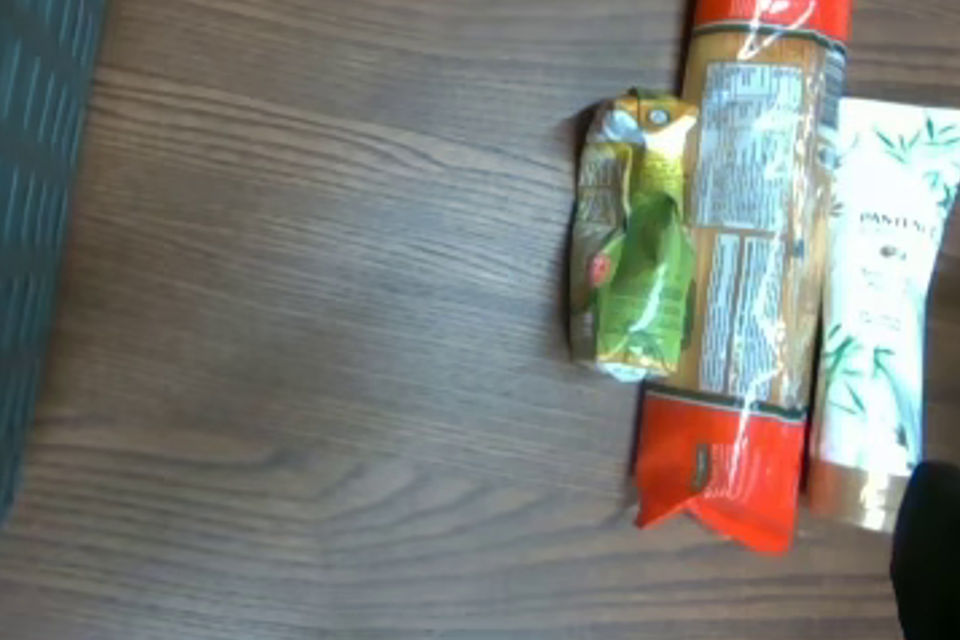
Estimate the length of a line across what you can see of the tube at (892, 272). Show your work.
True size ≈ 21.0 cm
Endpoints: (865, 526), (911, 107)
Size in the image = √((911 - 865)² + (526 - 107)²) = 422 px
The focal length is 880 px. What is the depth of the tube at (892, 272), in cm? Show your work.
Distance from the camera = focal length · true size / size in the image = 880 · 21.0 / 422 = 43.8 cm
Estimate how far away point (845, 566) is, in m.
0.443
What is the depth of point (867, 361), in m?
0.408
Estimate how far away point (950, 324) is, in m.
0.461
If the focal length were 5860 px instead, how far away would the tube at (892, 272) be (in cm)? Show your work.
Distance from the camera = focal length · true size / size in the image = 5860 · 21.0 / 422 = 291.6 cm
